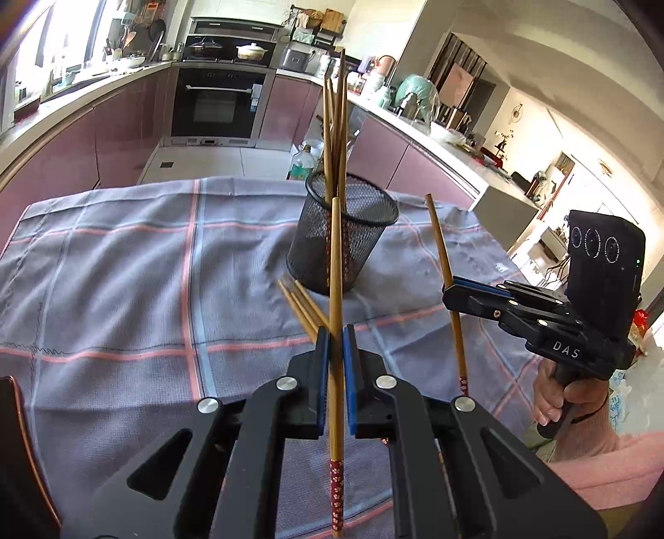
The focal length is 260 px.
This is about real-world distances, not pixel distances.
What's the distance between the spot at pixel (351, 186) and the spot at pixel (541, 229)? Reply in plain English.
=> They're about 5.06 m apart.
The spot at pixel (399, 113) is it farther from camera than the spot at pixel (538, 270)? Answer yes or no.
=> no
how far away is the spot at pixel (538, 270) from the spot at pixel (274, 132)
Reply in plain English.
=> Close to 4.52 m.
Between the spot at pixel (272, 189) and the spot at pixel (186, 401), what's the distance? Reply in plain English.
=> Roughly 0.29 m.
Need the closer of the spot at pixel (272, 189) and the spot at pixel (351, 186) to the camera. Reply in plain English.
=> Going with the spot at pixel (351, 186).
Between the spot at pixel (541, 229) and the spot at pixel (186, 401), which is nearer the lens? Reply in plain English.
=> The spot at pixel (186, 401) is closer.
